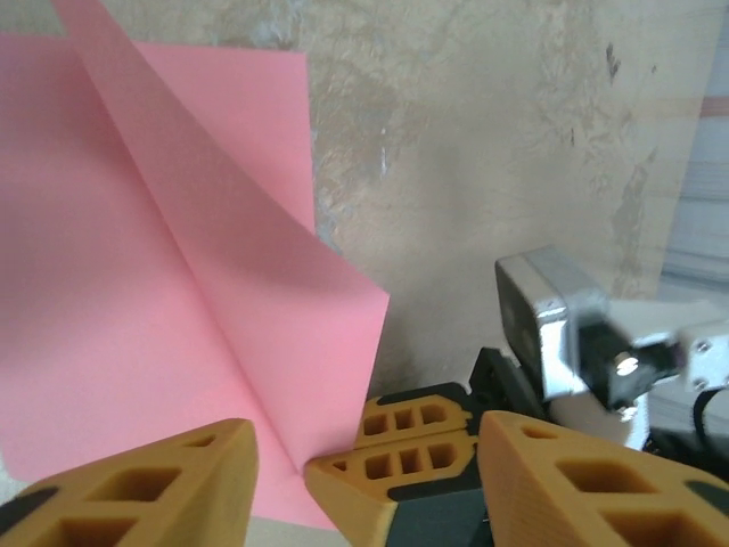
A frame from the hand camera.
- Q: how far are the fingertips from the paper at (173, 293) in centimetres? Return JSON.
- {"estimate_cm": 7}
